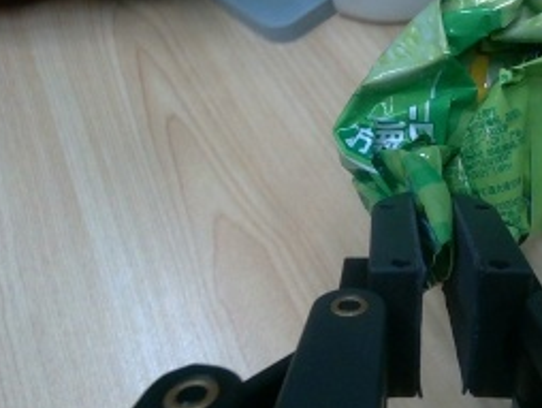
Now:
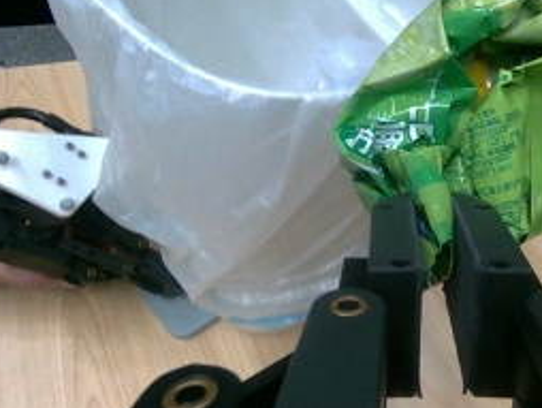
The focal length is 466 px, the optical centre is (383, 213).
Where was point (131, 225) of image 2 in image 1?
out of view
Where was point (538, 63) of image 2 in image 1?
moved
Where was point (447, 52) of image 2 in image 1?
moved
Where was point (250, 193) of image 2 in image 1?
out of view
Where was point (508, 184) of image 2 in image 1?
moved
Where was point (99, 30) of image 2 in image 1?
out of view
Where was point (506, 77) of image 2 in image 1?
moved
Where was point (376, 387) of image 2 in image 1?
on the gripper
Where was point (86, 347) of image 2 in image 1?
[152, 62]
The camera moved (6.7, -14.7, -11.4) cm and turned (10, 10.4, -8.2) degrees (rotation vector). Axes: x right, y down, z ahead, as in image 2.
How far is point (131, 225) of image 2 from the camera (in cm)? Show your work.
Same point in image 1: out of view, so can't triangulate
Depth by eye ≈ 24.8 cm
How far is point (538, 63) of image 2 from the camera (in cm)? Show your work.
Same point in image 1: it moved, so can't triangulate
Depth by eye ≈ 11.7 cm
